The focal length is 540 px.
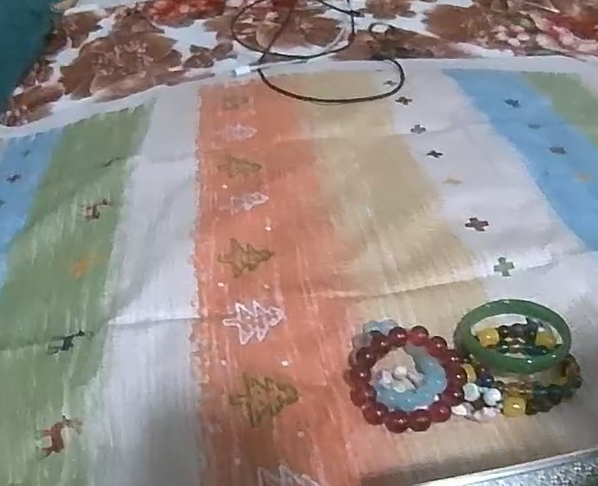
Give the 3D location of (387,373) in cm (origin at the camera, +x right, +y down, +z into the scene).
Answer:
(5.5, 8.0, 32.0)

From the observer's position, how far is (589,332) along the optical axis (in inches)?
12.90

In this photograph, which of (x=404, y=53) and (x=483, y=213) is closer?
(x=483, y=213)

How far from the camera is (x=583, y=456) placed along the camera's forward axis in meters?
0.202

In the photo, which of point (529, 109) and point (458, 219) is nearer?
point (458, 219)

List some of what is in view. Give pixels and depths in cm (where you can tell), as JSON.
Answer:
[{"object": "striped cloth", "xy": [83, 272], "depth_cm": 41.8}, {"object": "red bead bracelet", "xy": [408, 380]}, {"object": "green bangle", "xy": [511, 333]}]

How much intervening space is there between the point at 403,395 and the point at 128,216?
0.298 meters

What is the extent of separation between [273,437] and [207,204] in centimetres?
24.2

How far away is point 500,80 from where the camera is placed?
2.181 ft

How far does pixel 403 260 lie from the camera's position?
400 millimetres

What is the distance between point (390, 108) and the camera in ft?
1.938

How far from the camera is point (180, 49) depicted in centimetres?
77.5

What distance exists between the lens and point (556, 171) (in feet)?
1.601

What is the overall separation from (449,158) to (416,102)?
12.5cm

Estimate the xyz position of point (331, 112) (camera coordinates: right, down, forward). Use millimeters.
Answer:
(34, -148, 588)

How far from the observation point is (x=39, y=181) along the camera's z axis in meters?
0.549

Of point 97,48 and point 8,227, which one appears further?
point 97,48

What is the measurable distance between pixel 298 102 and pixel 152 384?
1.290ft
